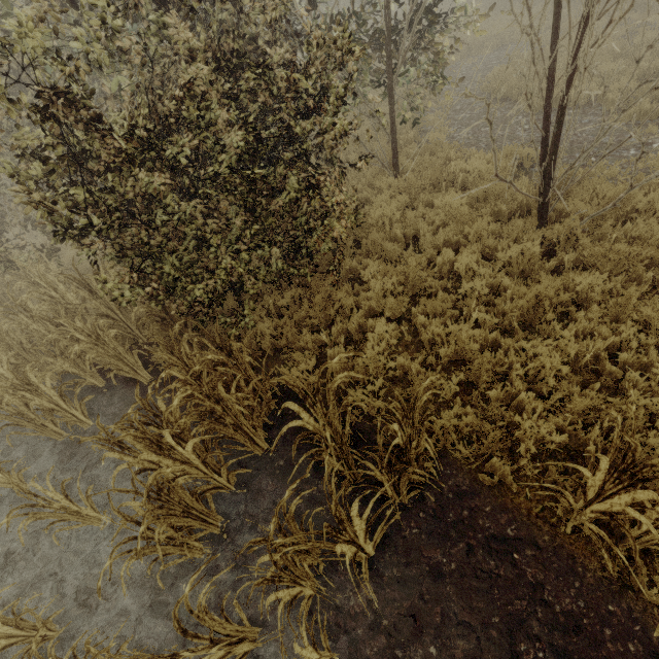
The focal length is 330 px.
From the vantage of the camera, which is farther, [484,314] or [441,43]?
[441,43]

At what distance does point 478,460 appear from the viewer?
12.2 ft

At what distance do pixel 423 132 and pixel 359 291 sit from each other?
7734 mm

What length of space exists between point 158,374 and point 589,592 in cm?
636

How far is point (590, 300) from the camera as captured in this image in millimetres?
4598

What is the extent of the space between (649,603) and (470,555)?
1355 mm

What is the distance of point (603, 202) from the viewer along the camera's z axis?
5.47m

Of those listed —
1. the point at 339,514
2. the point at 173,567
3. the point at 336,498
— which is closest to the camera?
the point at 336,498

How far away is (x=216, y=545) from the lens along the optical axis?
12.6ft

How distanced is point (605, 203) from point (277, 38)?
5.75 meters

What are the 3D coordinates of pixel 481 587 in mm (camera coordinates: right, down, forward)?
(1397, 2373, 3031)

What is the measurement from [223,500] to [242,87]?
5.12m

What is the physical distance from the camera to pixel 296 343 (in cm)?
533

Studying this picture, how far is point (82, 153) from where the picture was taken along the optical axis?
145 inches

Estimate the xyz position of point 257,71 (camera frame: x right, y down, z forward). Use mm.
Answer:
(-770, -2775, 3545)

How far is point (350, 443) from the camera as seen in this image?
167 inches

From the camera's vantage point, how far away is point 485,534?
10.7 ft

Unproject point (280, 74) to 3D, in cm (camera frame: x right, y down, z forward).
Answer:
(-50, -259, 335)

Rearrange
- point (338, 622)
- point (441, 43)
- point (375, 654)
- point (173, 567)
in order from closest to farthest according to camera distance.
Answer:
point (375, 654)
point (338, 622)
point (173, 567)
point (441, 43)

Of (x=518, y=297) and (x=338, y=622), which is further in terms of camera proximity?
(x=518, y=297)

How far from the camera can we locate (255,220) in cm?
486

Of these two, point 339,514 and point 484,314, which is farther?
point 484,314

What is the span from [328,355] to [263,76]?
3501 millimetres
